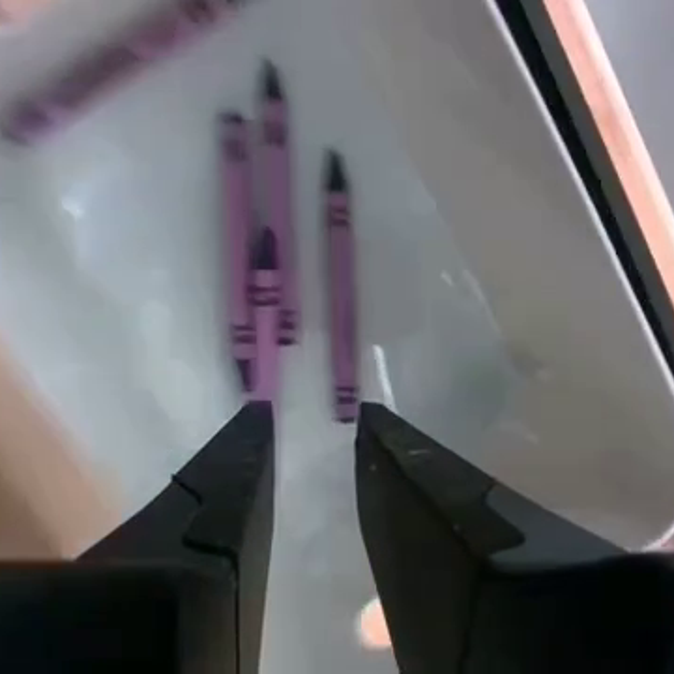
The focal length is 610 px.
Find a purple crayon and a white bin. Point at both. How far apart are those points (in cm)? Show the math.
Purple crayon: at (339, 234), depth ≈ 20.7 cm
White bin: at (70, 227), depth ≈ 20.3 cm
Gap in the image plane ≈ 9.1 cm
Depth gap = 20.7 - 20.3 = 0.4 cm
Distance = √(gap in the image plane² + depth gap²) = √(9.1² + 0.4²) = 9.1 cm
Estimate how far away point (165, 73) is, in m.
0.194
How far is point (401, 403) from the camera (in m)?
0.219
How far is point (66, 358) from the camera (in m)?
0.215
